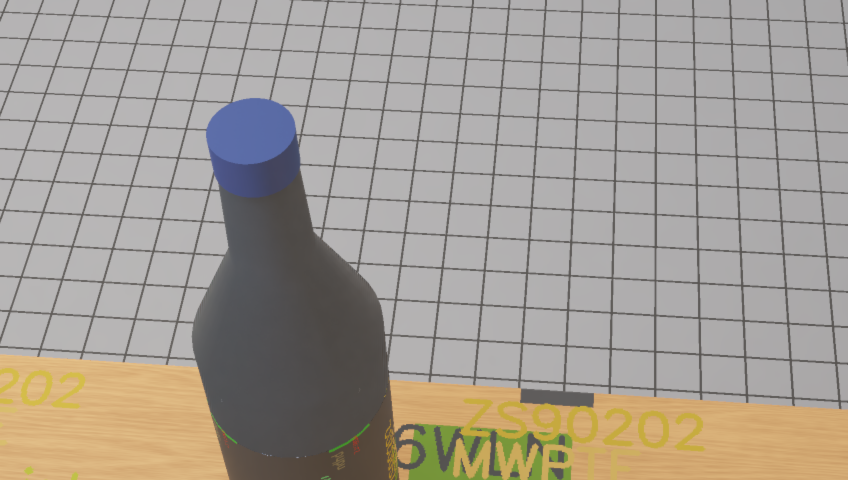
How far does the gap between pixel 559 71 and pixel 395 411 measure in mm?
1218

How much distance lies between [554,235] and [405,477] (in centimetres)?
103.7

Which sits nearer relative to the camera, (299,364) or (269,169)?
(269,169)

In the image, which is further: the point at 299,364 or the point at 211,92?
the point at 211,92

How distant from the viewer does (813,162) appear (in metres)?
1.820

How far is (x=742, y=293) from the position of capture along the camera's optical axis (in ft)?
5.579

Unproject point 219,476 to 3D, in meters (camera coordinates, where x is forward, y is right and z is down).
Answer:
(0.751, -0.105, 0.121)

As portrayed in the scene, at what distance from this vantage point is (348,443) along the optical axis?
590mm

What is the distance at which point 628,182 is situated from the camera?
1810mm

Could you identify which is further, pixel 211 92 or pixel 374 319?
pixel 211 92

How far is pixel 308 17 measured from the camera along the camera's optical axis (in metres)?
2.013

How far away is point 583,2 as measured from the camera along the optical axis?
201.3 centimetres

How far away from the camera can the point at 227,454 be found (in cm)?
61.2

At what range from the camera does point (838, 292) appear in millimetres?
1697

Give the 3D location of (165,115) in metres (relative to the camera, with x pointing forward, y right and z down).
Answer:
(1.908, -0.336, -0.162)

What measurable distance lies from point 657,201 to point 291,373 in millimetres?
1289

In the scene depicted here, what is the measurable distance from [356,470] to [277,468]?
0.117 ft
